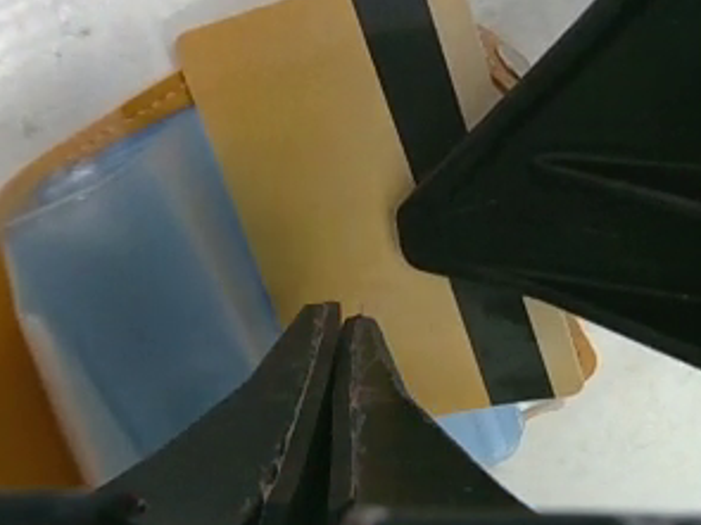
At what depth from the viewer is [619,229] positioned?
5.35 inches

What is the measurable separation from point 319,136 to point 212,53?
0.023m

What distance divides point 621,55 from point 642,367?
121mm

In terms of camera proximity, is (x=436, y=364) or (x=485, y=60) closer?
(x=485, y=60)

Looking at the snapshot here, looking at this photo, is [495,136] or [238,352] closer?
[495,136]

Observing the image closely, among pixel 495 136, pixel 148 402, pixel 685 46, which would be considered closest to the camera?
pixel 685 46

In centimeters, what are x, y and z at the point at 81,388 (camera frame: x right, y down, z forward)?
(-4.5, 2.1, 15.9)

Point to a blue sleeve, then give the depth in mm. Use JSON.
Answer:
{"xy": [127, 293], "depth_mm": 161}

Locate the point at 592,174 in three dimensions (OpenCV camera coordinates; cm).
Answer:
(3.5, -1.3, 13.3)

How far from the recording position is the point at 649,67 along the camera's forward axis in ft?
0.392

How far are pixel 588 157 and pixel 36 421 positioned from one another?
0.339 feet

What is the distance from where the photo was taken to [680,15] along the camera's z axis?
0.113m

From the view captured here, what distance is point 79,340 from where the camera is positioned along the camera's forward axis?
0.158 m

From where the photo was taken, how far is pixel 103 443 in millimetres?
161

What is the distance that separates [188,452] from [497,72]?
0.301ft

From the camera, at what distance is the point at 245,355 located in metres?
0.172

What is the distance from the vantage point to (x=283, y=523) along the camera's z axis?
7.3 cm

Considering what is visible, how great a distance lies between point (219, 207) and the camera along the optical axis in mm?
169
